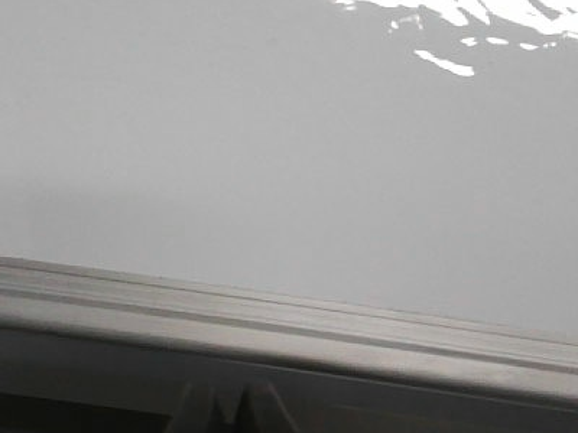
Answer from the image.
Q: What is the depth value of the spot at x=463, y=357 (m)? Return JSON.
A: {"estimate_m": 0.199}
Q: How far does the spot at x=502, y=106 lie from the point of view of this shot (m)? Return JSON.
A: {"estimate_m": 0.218}
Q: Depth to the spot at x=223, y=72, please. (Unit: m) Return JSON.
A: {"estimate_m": 0.210}
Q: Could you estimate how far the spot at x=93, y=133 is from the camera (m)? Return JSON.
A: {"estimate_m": 0.205}
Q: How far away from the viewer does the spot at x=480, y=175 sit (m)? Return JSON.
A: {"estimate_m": 0.215}
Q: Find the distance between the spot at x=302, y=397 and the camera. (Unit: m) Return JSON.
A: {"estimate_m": 0.189}
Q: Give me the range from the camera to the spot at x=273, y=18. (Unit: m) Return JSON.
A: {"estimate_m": 0.213}
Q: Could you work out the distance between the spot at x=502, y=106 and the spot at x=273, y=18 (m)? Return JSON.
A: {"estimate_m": 0.072}
